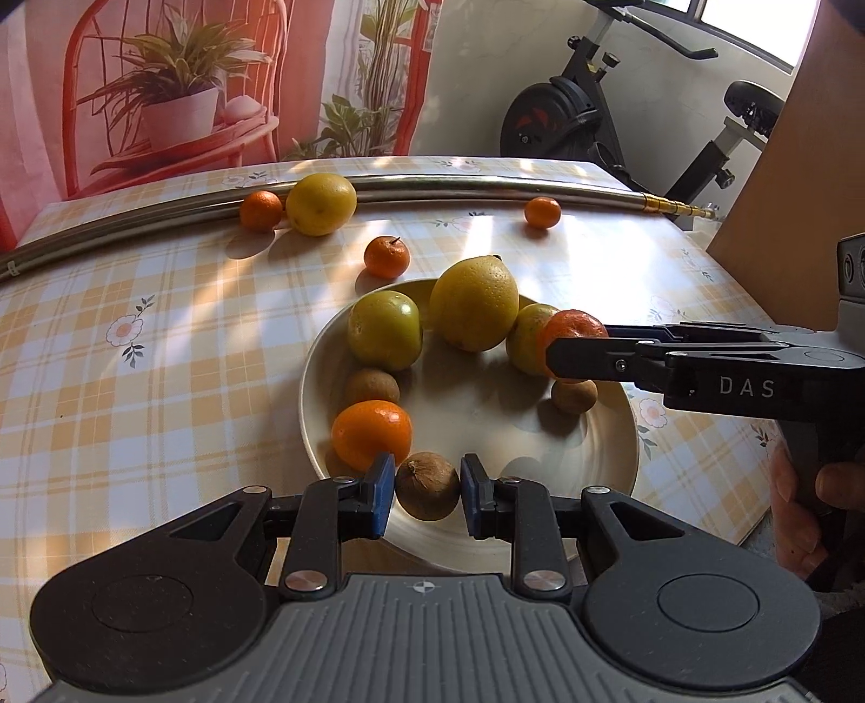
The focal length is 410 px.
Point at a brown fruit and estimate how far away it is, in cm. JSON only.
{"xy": [428, 485], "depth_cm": 13.4}
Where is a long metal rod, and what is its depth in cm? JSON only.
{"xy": [487, 187], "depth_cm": 40.9}
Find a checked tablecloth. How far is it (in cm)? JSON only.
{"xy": [162, 379], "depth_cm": 21.4}
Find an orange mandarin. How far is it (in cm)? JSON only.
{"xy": [372, 433], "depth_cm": 18.1}
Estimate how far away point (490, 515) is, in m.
0.100
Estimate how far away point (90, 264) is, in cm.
26.4
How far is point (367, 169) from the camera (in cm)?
44.1
